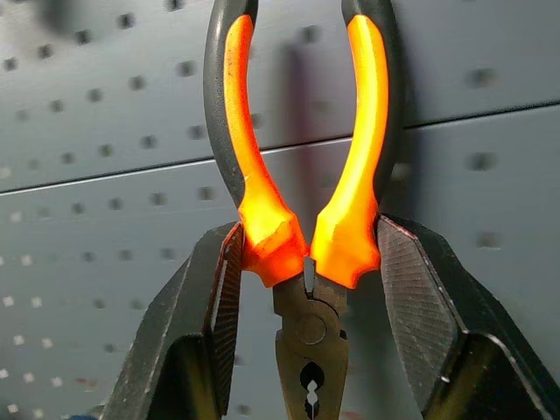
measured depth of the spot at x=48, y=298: 0.19 m
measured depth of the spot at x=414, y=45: 0.10 m
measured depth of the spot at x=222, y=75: 0.09 m
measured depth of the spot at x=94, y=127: 0.16 m
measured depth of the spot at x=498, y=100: 0.10 m
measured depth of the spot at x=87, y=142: 0.16 m
